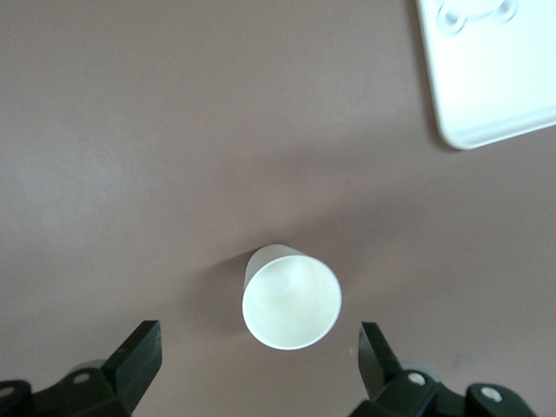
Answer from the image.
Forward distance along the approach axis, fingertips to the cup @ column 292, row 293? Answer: 6.7 in
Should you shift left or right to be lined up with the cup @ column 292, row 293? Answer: Right
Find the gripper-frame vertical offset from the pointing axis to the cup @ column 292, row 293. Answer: Down by 1.3 in
